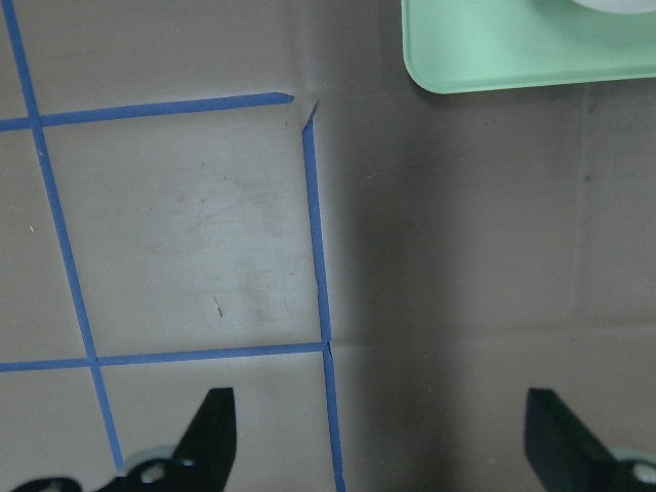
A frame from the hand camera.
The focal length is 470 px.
Q: Calculate the distance from the spot at (620, 132) to the spot at (403, 251). Give it in millimetres.
A: 213mm
Q: distance from camera to the spot at (403, 251), in millimetres?
A: 442mm
Q: How far away from the viewer does the spot at (493, 296) sit, in millimetres?
A: 452mm
Q: Quick one: depth of the spot at (12, 26), in millimetres?
A: 396mm
Q: Along the viewing direction, how far away is the spot at (414, 337), in millimetres?
A: 465mm
Q: What's the distance between the spot at (53, 101) and the spot at (12, 26), in millimetres?
A: 67mm
Q: The spot at (295, 111) is how far from the camera, in millimetres?
A: 410mm
Q: Camera distance of the spot at (620, 132), in millimetres?
A: 410mm
